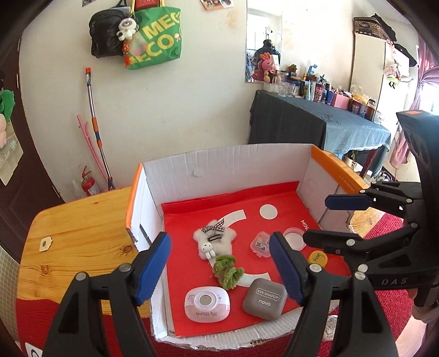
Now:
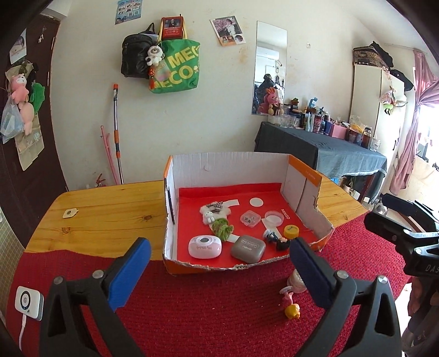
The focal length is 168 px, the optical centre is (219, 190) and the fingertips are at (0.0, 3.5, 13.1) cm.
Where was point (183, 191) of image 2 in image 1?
[168, 207]
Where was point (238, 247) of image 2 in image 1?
[253, 302]
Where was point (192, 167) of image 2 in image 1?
[176, 174]
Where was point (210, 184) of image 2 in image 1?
[203, 192]
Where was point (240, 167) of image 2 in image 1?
[244, 167]
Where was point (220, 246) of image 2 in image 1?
[227, 305]
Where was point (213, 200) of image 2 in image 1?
[210, 217]
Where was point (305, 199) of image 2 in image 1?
[334, 212]
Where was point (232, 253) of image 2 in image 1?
[244, 309]
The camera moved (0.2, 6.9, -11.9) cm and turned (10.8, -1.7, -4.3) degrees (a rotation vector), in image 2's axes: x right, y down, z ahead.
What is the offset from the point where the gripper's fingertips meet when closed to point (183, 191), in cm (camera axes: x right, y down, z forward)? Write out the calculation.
In image 1: (168, 207)
Lens distortion: small
With the camera's turn undone = (168, 207) rotated by (-10.8, 1.7, 4.3) degrees = (169, 236)
Shift in y = 236 - 191 = 45 px
Pixels from centre = 236 - 190 = 46 px
Depth = (focal length * move down - pixels from centre * move ahead) / shift = (168 * 6.9 - 46 * (-11.9)) / 45 = (1159.2 - (-547.4)) / 45 = 1706.6 / 45 = 37.9 cm
Right of the camera = (x - centre x) * depth / focal length = (183 - 219) * 37.9 / 168 = -8.1 cm
Down from the camera = (y - centre y) * depth / focal length = (191 - 190) * 37.9 / 168 = 0.2 cm
From the fingertips = (right, down, depth) - fingertips = (-8.1, 0.2, 37.9) - (0.0, 3.5, 13.1) = (-8.1, -3.3, 24.8) cm
Between the fingers? no
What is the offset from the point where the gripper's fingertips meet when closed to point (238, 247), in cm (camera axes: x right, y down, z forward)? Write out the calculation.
In image 1: (253, 302)
Lens distortion: too large to triangulate
Estimated depth ≈ 24.9 cm
Right of the camera ≈ 2.9 cm
Down from the camera ≈ 8.8 cm
From the fingertips = (right, down, depth) - fingertips = (2.9, 8.8, 24.9) - (0.0, 3.5, 13.1) = (2.9, 5.3, 11.8) cm
Between the fingers? no
